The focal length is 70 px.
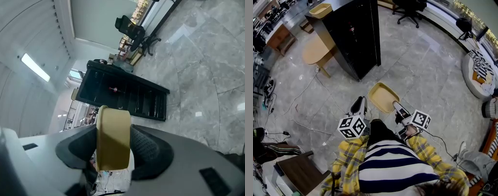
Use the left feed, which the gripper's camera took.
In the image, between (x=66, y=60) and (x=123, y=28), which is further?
(x=66, y=60)

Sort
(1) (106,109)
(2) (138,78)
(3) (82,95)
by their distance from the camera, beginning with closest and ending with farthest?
(1) (106,109), (3) (82,95), (2) (138,78)

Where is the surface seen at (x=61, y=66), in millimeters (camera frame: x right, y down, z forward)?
(-2531, -1271, 2282)

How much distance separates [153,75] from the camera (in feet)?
4.269

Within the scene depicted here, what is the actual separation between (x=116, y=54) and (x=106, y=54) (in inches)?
16.60

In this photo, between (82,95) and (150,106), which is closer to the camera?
(82,95)

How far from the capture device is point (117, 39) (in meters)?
1.994

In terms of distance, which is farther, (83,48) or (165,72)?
(83,48)

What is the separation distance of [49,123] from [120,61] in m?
3.881

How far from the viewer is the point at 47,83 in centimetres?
173.3

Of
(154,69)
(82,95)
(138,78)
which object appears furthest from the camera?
(154,69)

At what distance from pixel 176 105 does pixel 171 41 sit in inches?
41.52

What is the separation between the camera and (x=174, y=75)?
843mm

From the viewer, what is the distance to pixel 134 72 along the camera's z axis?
2329 mm

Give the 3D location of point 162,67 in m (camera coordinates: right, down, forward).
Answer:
(0.681, -0.484, 1.087)

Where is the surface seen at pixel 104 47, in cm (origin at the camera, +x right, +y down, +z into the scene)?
(-66.3, -190.9, 235.2)

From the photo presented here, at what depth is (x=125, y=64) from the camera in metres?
2.392

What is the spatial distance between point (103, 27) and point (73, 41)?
1415 mm

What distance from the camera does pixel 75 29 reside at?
1548 mm

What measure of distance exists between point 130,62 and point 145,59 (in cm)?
76.0

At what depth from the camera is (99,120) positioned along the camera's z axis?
9.6cm

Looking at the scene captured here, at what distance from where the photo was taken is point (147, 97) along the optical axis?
0.973 meters

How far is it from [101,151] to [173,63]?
1217 mm
